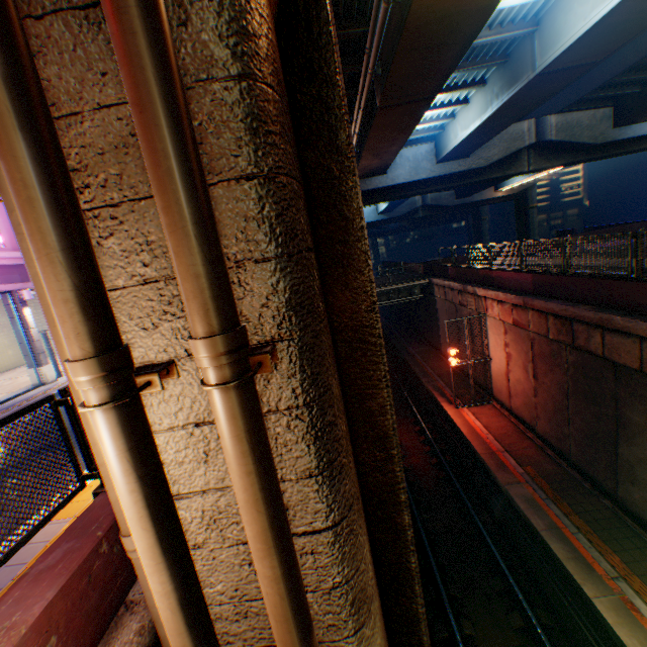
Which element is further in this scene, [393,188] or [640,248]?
[393,188]

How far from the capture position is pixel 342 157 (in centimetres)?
222

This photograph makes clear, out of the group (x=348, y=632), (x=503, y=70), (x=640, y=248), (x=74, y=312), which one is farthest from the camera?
(x=503, y=70)

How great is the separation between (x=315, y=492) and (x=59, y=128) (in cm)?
223

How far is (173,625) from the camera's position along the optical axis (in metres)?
1.58

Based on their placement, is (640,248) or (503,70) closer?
(640,248)

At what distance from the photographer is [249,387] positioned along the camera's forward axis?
4.53 ft

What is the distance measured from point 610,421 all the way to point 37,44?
13.7 m

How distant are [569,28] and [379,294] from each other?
19535mm

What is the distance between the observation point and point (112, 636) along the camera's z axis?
2902 millimetres

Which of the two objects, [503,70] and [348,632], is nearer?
[348,632]

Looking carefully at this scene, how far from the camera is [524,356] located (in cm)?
1389

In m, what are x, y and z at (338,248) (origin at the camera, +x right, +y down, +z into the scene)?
(0.11, -0.54, 2.34)

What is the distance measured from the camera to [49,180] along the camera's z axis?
3.97ft

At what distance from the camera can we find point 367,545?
235 cm

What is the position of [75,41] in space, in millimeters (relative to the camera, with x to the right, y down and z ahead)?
(-1086, -1232, 1415)

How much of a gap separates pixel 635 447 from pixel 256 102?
498 inches

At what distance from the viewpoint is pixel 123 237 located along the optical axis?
1578 millimetres

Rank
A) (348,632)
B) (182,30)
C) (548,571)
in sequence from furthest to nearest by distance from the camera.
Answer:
(548,571) > (348,632) > (182,30)

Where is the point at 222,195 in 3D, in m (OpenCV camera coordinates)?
(-0.48, -0.61, 1.53)

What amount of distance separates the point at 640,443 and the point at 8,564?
13.7 meters

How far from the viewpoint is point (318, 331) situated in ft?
6.04

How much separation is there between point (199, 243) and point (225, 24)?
39.9 inches
